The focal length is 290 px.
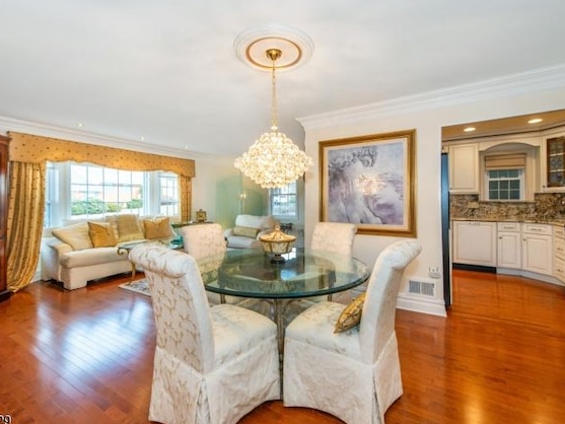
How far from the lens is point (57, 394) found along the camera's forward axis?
180 cm

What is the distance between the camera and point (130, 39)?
6.23ft

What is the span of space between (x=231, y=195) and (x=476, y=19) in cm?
613

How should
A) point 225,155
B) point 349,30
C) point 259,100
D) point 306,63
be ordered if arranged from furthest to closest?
point 225,155
point 259,100
point 306,63
point 349,30

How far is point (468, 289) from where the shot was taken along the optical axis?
3.80 metres

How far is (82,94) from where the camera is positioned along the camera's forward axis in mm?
2885

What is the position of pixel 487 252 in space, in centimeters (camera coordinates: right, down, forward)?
(323, 63, 457)

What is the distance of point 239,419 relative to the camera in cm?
158

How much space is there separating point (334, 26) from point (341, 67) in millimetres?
553

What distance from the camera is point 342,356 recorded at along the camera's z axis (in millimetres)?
1543

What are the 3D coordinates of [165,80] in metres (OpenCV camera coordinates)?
(-1.04, -1.17, 2.56)

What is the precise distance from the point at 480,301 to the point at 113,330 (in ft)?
12.9

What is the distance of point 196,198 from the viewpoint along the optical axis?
6548 mm

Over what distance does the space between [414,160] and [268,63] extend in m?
1.89

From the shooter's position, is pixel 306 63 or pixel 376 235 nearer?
pixel 306 63

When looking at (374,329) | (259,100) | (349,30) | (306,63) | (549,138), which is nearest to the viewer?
(374,329)

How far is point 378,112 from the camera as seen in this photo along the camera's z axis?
3.28 metres

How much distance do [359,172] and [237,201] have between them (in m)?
4.48

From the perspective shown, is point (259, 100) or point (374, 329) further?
point (259, 100)

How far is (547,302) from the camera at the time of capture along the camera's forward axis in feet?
10.9

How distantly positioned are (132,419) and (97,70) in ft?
8.30

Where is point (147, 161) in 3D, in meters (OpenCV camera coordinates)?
(-2.57, -0.95, 5.46)

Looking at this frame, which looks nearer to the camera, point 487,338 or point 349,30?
point 349,30
